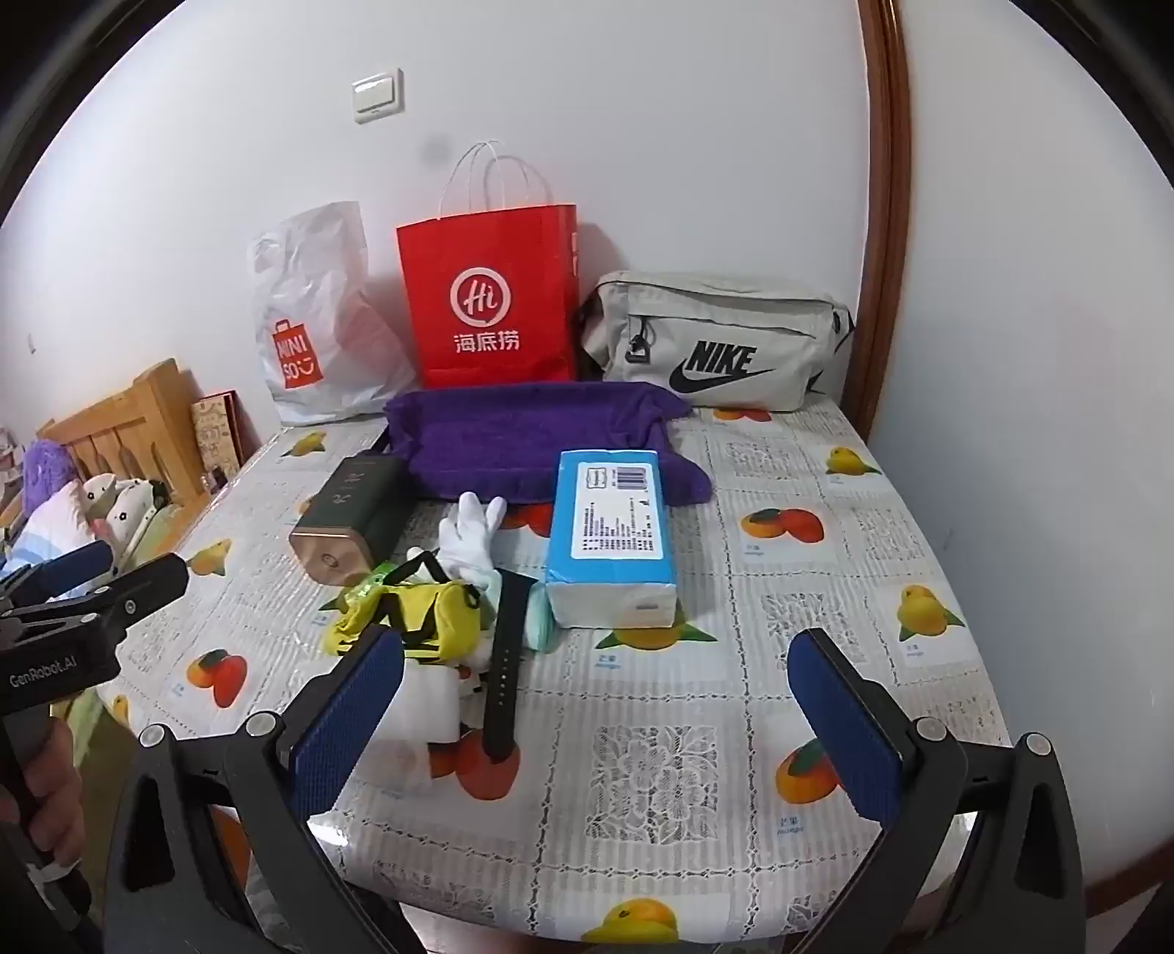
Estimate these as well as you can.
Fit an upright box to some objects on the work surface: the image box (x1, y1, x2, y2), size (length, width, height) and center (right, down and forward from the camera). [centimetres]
1. blue and white box: [546, 450, 677, 629], [14.8, 8.8, 6.0], [2.0, 4.9, 36.4] cm

